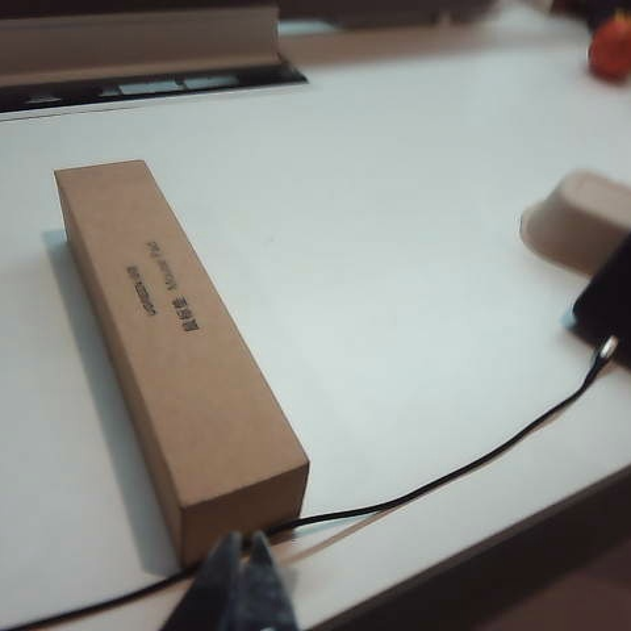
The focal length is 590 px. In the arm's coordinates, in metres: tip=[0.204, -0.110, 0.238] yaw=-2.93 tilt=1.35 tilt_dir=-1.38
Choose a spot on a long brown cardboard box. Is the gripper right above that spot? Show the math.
Long brown cardboard box: pixel (180, 356)
Going straight down, the gripper lands: below the image
Offset right in the image ≈ -0.044 m
Offset up in the image ≈ 0.185 m
Image right, in the arm's axes = (cos(yaw), sin(yaw)) = (cos(-2.93), sin(-2.93)) = (-0.978, -0.210)
Image up, in the arm's axes = (-sin(yaw), cos(yaw)) = (0.210, -0.978)
Move = offset right · image right + offset up · image up = -0.044 · (-0.978, -0.210) + 0.185 · (0.210, -0.978) = (0.082, -0.172) m
Goal = tip + move = (0.204, -0.110) + (0.082, -0.172) = (0.286, -0.282) m
Length of the move = √(0.082² + (-0.172)²) = 0.191 m
Lined up (within 0.02 m)? 0.191 ≥ 0.02, so no
